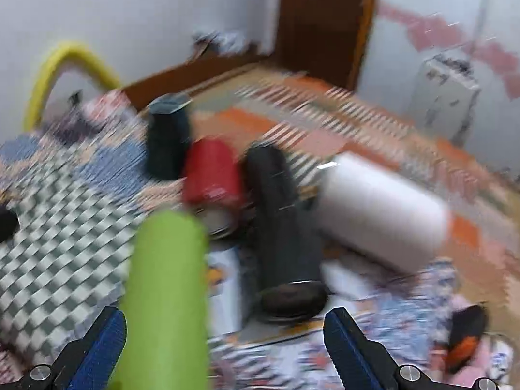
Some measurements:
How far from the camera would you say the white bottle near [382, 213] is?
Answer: Approximately 24.3 cm
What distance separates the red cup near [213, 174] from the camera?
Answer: Approximately 27.8 cm
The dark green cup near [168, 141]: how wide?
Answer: Approximately 5.6 cm
